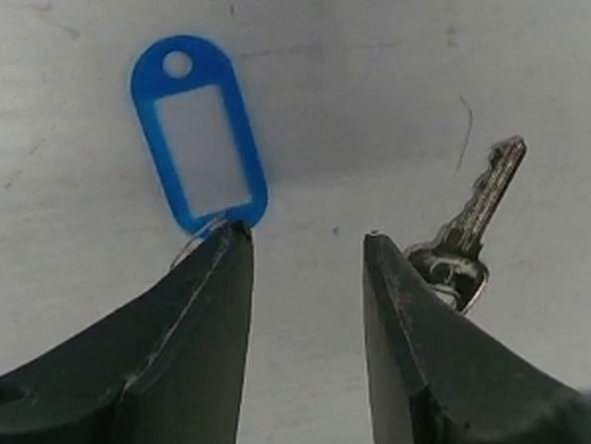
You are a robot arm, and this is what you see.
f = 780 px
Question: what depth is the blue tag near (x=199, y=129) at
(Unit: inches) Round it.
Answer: 7 in.

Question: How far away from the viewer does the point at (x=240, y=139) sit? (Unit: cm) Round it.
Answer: 17 cm.

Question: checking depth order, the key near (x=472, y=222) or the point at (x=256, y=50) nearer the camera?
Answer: The point at (x=256, y=50).

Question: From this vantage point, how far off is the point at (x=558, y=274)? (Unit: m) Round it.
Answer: 0.20 m.

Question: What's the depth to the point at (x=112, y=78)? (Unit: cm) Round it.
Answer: 16 cm.

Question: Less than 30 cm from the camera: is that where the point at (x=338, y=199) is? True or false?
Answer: True.

